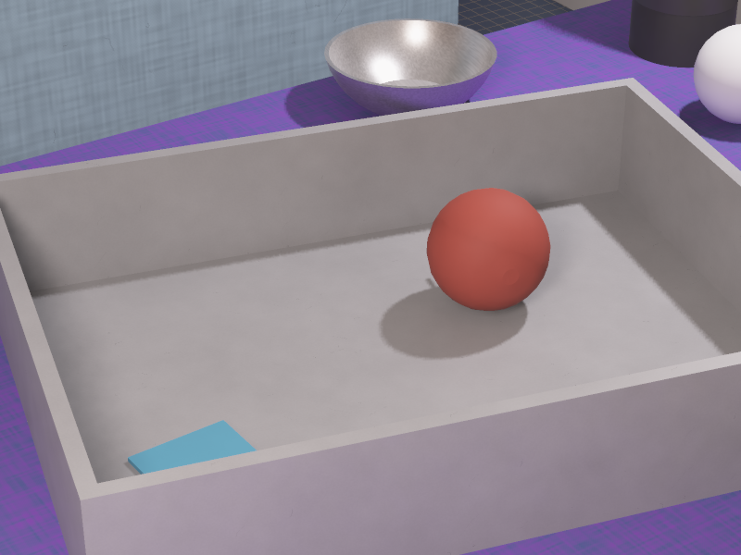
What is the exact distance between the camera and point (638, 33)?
4.201 feet

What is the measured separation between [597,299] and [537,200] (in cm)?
11.5

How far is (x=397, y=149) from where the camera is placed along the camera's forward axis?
103.4cm

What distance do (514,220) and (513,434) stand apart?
7.56 inches

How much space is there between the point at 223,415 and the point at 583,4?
8.260 ft

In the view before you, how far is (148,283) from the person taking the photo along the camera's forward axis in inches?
39.63

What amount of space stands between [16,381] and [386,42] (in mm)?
442

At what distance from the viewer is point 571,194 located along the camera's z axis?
109.3cm

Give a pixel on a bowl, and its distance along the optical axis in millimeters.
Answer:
[409, 64], 1247 millimeters

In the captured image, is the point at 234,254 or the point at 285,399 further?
the point at 234,254

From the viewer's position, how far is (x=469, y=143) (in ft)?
3.442

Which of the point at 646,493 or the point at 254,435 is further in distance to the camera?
the point at 254,435

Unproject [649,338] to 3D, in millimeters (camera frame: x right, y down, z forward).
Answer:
(152, 33, 957)

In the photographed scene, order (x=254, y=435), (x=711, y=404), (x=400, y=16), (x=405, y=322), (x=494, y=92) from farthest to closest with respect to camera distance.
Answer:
(x=400, y=16)
(x=494, y=92)
(x=405, y=322)
(x=254, y=435)
(x=711, y=404)

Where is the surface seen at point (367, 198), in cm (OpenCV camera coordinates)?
(-0.2, -4.7, 104.4)

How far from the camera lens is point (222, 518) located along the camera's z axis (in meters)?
0.749

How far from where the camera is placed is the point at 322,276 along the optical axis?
1014mm

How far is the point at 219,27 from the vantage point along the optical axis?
60.14 inches
